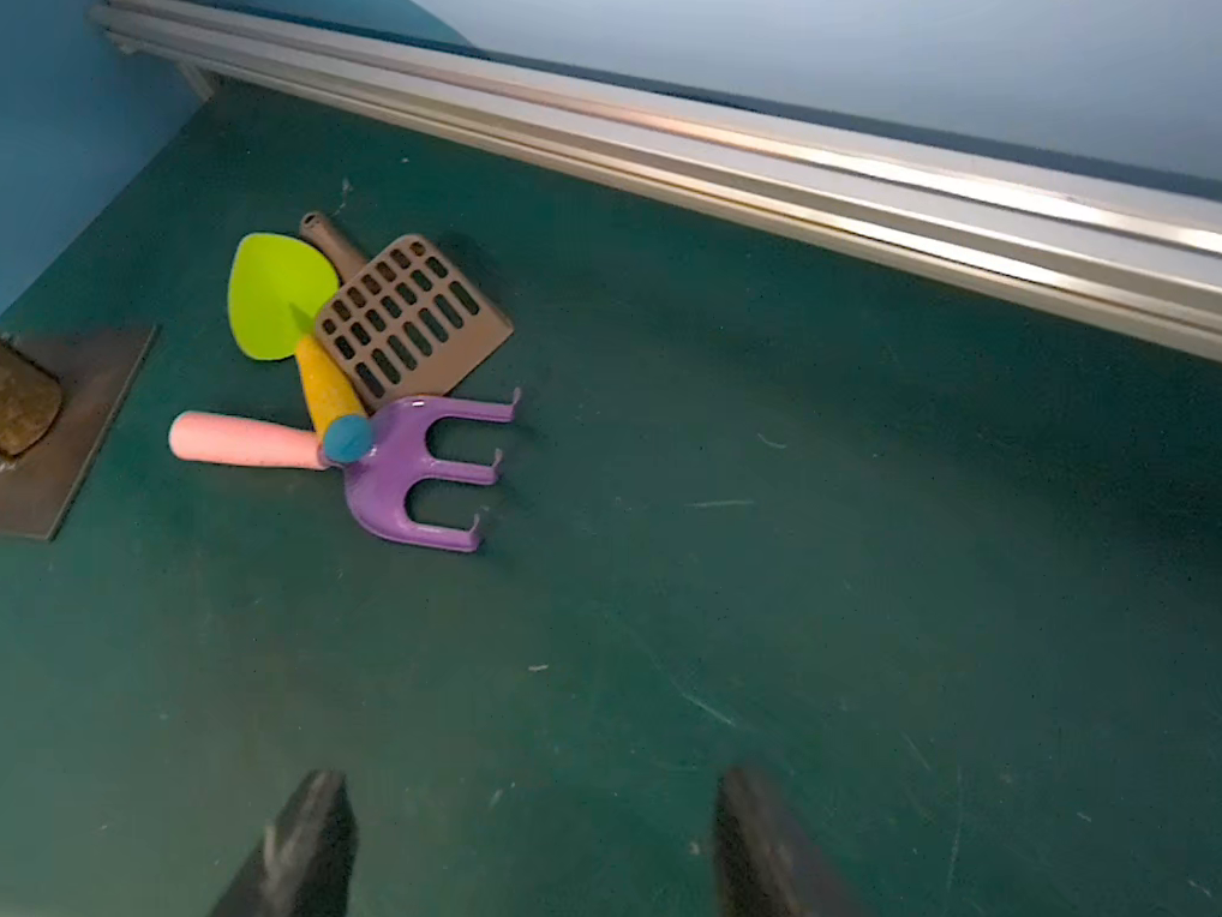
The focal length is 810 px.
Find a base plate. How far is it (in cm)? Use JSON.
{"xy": [6, 499], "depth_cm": 51.6}
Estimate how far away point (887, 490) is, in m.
0.317
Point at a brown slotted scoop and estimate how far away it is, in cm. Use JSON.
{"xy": [407, 330], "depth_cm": 44.4}
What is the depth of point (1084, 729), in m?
0.254
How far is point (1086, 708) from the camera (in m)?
0.257
